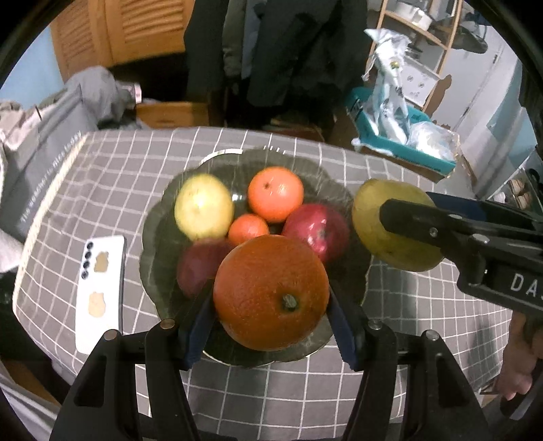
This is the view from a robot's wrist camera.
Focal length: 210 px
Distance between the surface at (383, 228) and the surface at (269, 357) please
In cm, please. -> 13.2 centimetres
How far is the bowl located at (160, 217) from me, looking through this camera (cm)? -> 20.8 centimetres
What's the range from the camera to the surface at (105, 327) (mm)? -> 162 millimetres
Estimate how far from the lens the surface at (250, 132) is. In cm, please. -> 31.0 centimetres
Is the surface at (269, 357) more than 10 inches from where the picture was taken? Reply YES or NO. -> NO
